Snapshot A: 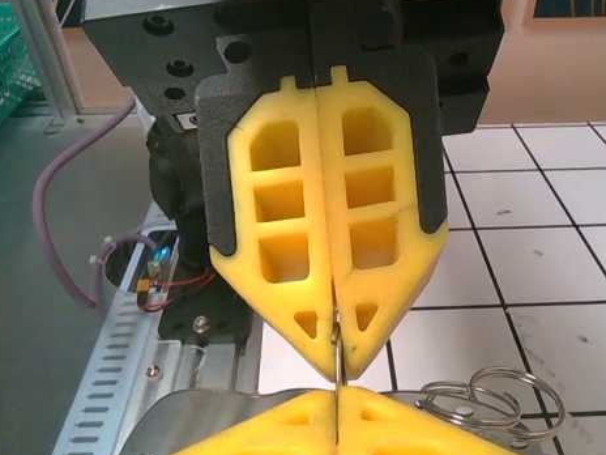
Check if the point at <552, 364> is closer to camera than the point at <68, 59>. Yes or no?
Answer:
Yes
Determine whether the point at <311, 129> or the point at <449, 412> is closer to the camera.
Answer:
The point at <311, 129>
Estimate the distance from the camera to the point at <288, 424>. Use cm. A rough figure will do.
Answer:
Around 8 cm
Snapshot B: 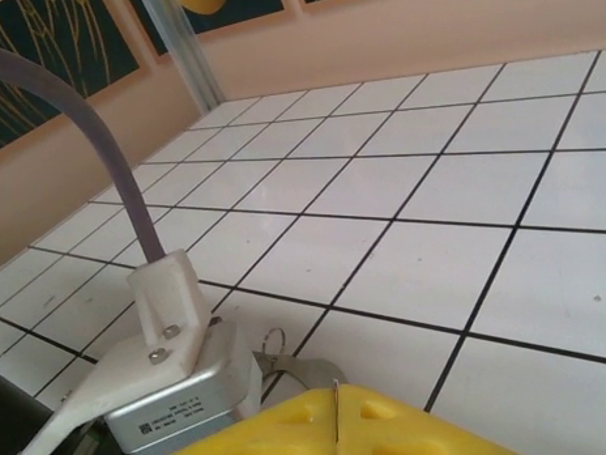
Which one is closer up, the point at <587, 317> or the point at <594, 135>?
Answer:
The point at <587, 317>
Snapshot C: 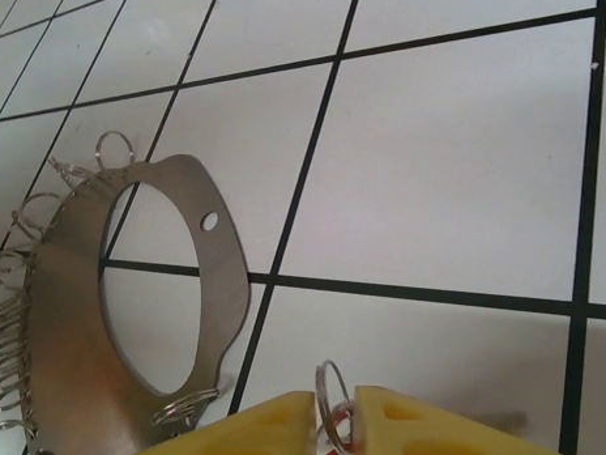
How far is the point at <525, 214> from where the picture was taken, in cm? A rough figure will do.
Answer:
Around 15 cm
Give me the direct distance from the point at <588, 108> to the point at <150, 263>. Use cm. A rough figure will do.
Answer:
Around 18 cm
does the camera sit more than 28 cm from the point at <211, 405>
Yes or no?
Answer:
No
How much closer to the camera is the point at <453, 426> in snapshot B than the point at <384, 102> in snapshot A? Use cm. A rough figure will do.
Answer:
3 cm
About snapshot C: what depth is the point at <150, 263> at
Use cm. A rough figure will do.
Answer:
Around 22 cm
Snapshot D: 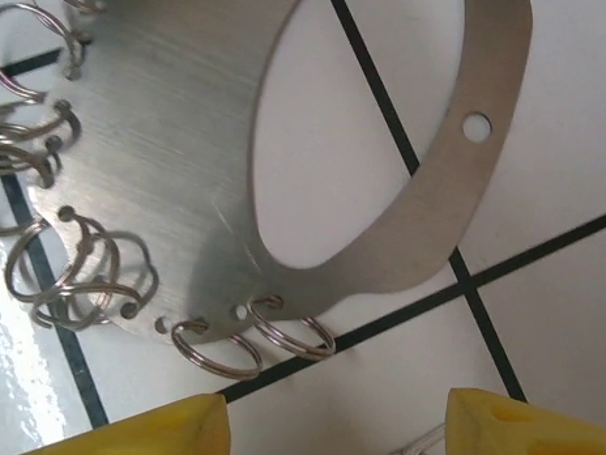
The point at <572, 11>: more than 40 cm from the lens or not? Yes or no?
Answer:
No
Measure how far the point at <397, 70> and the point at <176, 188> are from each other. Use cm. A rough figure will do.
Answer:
Around 7 cm
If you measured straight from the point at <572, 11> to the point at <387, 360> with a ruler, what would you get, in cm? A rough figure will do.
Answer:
Around 12 cm
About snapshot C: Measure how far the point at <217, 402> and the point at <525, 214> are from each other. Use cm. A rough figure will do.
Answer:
Around 12 cm
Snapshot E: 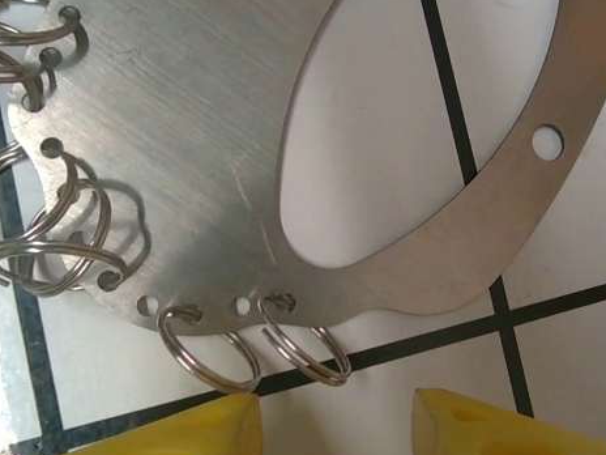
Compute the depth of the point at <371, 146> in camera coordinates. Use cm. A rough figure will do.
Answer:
Around 12 cm
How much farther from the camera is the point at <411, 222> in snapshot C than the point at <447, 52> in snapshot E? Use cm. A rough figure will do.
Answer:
4 cm
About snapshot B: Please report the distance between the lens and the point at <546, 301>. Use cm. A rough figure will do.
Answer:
Around 29 cm
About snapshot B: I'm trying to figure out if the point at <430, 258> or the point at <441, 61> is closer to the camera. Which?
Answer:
The point at <430, 258>
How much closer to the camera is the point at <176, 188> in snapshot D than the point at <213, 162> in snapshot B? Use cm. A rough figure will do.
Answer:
55 cm
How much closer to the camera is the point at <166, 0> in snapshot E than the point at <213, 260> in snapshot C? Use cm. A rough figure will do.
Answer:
9 cm
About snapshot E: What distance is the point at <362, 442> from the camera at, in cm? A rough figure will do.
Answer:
Around 11 cm
